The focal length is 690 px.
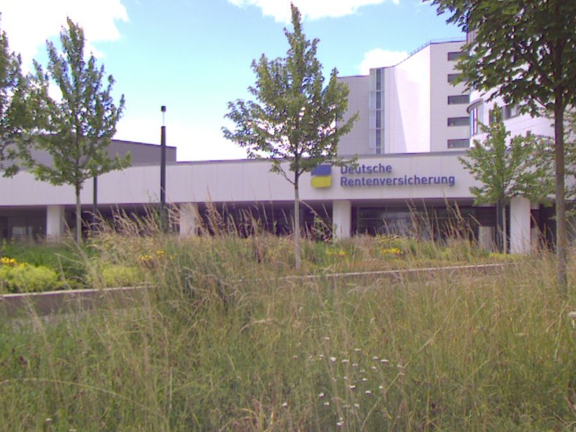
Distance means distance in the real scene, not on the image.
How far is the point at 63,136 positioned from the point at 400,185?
74.7 ft

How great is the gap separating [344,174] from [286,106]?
22.2 metres

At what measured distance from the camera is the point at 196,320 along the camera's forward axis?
467 centimetres

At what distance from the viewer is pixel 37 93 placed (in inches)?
688

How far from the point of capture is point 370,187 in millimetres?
39518

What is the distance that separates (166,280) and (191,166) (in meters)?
37.4

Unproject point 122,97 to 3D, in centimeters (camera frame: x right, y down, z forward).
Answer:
(-481, -329, 1993)

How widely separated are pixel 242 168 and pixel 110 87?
21.7m

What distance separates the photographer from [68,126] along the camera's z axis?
66.1 ft

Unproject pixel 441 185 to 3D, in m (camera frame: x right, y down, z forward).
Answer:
(8.30, -1.60, 38.55)

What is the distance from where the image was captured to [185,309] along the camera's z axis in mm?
4752

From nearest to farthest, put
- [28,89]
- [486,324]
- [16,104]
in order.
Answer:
[486,324] → [16,104] → [28,89]

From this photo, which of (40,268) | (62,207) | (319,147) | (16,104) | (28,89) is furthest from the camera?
(62,207)

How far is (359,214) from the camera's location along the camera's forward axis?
4688 cm

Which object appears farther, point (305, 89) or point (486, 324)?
point (305, 89)

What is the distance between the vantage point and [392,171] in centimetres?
3924

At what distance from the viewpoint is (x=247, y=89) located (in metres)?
18.7

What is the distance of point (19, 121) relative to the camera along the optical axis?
16494 mm

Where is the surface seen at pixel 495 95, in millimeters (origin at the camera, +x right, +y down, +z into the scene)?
(2651, -1488, 9117)

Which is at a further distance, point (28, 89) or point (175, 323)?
point (28, 89)

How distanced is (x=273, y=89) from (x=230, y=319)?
14108mm

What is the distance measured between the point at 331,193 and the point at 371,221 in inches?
497

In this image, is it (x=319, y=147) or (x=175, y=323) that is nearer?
(x=175, y=323)
